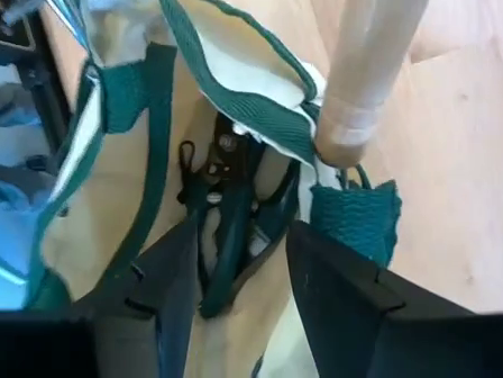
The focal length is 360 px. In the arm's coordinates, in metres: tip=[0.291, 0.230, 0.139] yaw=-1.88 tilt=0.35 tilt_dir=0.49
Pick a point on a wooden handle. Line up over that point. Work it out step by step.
Wooden handle: pixel (386, 1)
Where the gripper would land: (281, 175)
Error right in the picture: about 0.031 m
Error up in the picture: about 0.057 m
Picture right, in the arm's axes = (cos(yaw), sin(yaw)) = (cos(-1.88), sin(-1.88)) = (-0.304, -0.953)
Picture up, in the arm's axes = (-sin(yaw), cos(yaw)) = (0.953, -0.304)
Move = error right * picture right + error up * picture up = 0.031 * (-0.304, -0.953) + 0.057 * (0.953, -0.304) = (0.045, -0.047) m
Target = tip + move = (0.291, 0.230) + (0.045, -0.047) = (0.336, 0.183) m
Length of the move = sqrt(0.045^2 + (-0.047)^2) = 0.065 m
Lined up before the move (within 0.02 m)? 0.065 >= 0.02, so no
